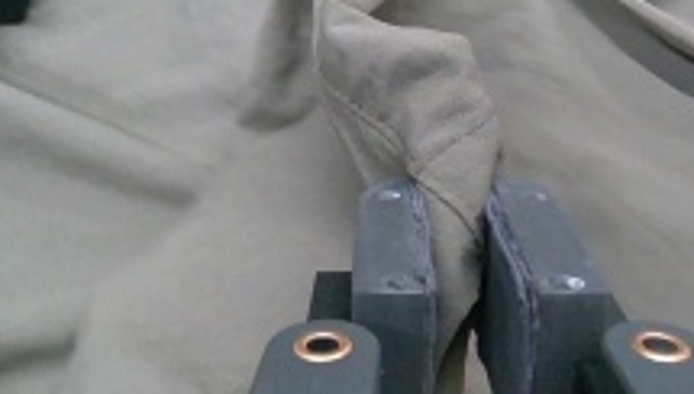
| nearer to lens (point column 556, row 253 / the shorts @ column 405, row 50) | point column 556, row 253 |
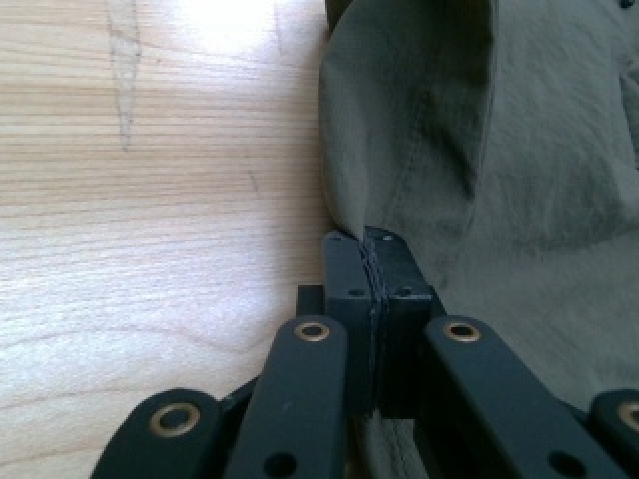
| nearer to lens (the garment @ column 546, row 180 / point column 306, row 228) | point column 306, row 228 |
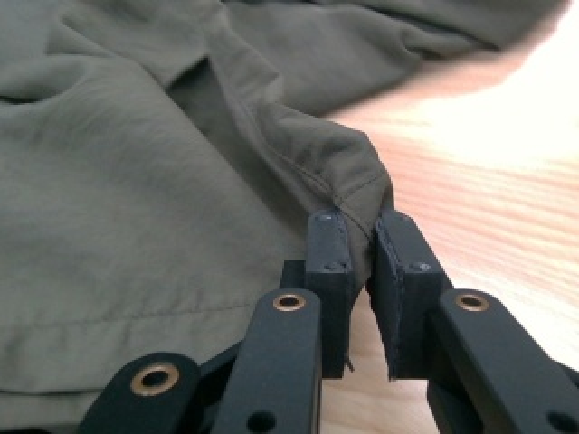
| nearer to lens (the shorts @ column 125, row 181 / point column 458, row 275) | point column 458, row 275 |
